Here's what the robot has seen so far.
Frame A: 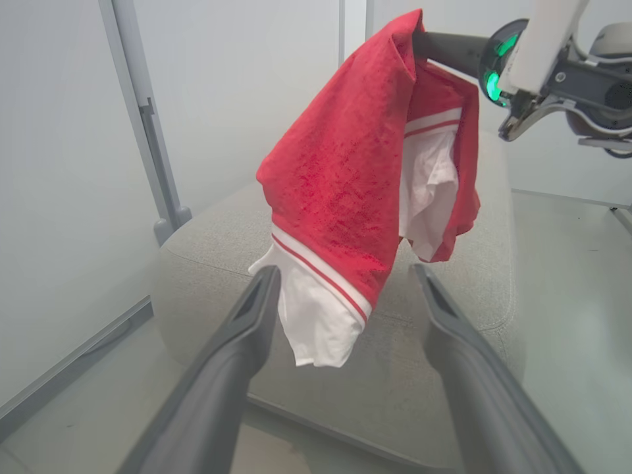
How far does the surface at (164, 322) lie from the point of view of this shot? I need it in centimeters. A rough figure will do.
54cm

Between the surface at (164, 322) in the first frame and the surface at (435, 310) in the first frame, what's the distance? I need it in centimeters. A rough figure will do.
55cm

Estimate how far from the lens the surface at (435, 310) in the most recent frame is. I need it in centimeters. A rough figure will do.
8cm

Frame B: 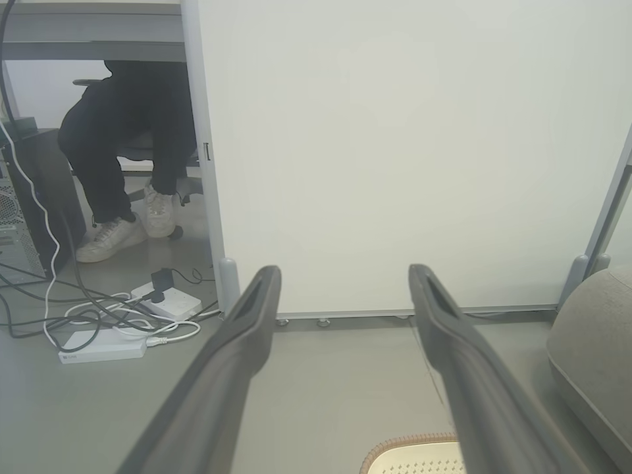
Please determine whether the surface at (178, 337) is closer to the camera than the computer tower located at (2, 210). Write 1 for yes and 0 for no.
1

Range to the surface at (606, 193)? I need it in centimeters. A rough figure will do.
75cm

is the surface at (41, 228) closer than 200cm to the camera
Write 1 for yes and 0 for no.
1

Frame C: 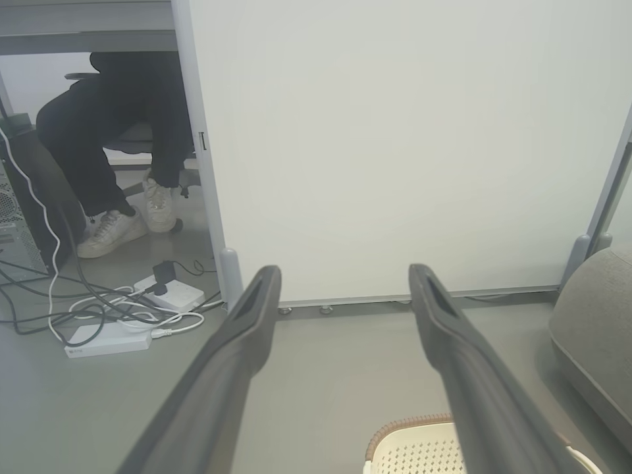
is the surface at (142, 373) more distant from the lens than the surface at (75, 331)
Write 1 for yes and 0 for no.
0

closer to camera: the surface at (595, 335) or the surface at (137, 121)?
The surface at (595, 335)

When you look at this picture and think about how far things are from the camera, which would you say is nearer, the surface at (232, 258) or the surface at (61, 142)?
The surface at (232, 258)

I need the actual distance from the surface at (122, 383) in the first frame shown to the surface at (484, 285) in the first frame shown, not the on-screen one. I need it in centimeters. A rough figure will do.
74cm

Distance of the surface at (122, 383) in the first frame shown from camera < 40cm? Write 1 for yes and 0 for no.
0

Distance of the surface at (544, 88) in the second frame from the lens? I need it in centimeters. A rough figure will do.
65cm

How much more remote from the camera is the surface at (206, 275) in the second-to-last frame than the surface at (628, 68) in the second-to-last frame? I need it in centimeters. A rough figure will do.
60cm

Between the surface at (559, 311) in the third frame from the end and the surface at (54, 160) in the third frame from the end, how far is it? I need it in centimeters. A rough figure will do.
118cm

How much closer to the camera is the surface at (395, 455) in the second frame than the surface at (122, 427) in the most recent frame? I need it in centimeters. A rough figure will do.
20cm

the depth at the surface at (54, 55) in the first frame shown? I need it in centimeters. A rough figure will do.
56cm

